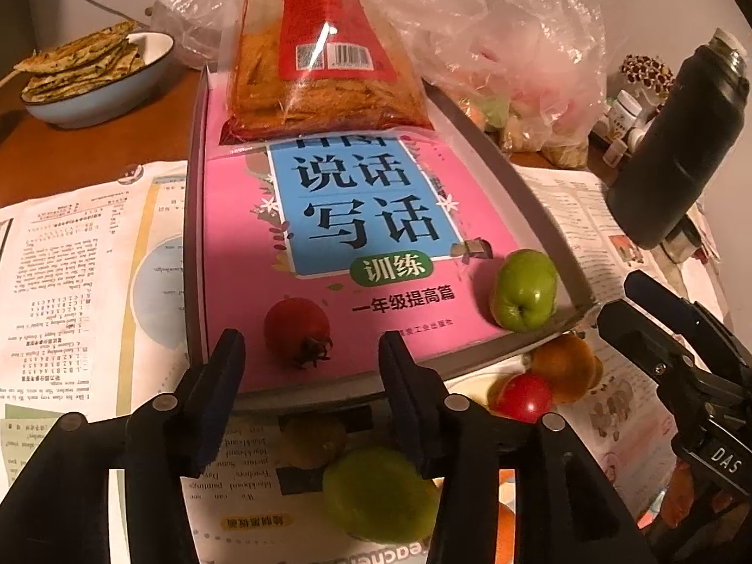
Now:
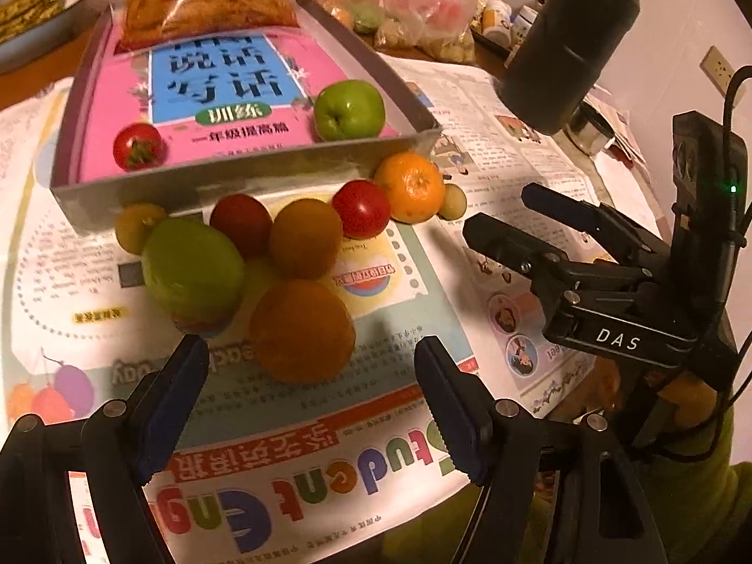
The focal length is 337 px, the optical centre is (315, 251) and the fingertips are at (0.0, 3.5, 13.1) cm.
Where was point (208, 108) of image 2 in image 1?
[362, 257]
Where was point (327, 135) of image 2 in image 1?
[505, 321]
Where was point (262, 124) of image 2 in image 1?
[427, 288]
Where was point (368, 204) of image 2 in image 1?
[537, 402]
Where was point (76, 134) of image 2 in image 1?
[198, 276]
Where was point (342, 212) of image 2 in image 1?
[513, 413]
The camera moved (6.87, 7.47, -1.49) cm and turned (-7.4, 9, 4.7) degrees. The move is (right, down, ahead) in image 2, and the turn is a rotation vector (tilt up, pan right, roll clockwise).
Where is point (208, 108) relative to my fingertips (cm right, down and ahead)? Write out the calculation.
Same point in image 1: (362, 257)
Lens distortion: too large to triangulate
Depth by eye ~ 20.5 cm
Right of the camera ~ -7.2 cm
Down from the camera ~ -9.7 cm
From the fingertips = (right, down, depth) - fingertips = (-7.2, -9.7, 20.5) - (0.0, 3.5, 13.1) = (-7.2, -13.2, 7.4) cm
Would closing now pinch that exact spot? no
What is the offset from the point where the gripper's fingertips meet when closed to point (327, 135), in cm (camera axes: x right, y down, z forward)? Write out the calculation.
Same point in image 1: (505, 321)
Lens distortion: too large to triangulate
Depth by eye ~ 18.3 cm
Right of the camera ~ 0.7 cm
Down from the camera ~ -6.6 cm
From the fingertips = (right, down, depth) - fingertips = (0.7, -6.6, 18.3) - (0.0, 3.5, 13.1) = (0.7, -10.1, 5.2) cm
Would closing now pinch that exact spot? no
